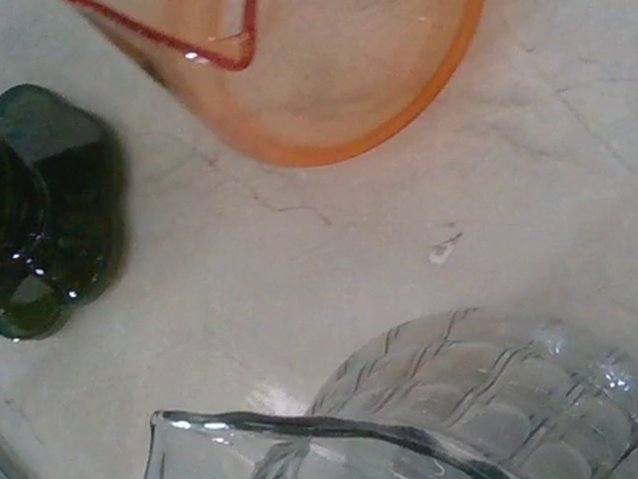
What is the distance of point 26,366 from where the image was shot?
10.12 inches

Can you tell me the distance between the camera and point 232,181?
21.9 cm

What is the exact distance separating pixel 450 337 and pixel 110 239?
0.426ft

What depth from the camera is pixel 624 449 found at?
0.15 m

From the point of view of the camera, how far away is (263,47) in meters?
0.22

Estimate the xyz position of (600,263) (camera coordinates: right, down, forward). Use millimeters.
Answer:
(73, 6, 161)

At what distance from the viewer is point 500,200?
6.90 inches

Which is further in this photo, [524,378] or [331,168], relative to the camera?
[331,168]

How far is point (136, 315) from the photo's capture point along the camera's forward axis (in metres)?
0.23

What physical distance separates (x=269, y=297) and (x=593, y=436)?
0.11m

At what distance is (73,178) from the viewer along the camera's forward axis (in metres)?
0.24

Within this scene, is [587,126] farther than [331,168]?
No

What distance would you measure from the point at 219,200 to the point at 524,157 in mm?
102

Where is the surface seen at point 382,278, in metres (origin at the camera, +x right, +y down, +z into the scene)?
(0.019, 0.012, 0.189)

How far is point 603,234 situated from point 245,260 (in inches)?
4.38

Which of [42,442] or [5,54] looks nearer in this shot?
[42,442]

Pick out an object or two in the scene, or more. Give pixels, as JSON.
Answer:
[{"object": "ribbed glass jug", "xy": [495, 473]}]

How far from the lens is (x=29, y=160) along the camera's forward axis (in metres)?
0.24
